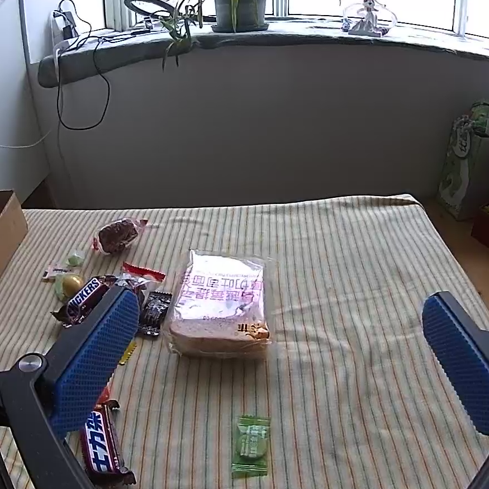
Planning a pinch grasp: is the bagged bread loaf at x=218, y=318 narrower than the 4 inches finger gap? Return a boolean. True
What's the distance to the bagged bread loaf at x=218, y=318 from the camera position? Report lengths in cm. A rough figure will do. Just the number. 26
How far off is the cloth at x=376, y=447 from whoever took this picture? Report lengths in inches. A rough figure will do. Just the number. 8
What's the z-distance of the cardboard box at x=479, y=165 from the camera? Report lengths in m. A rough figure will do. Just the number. 0.77
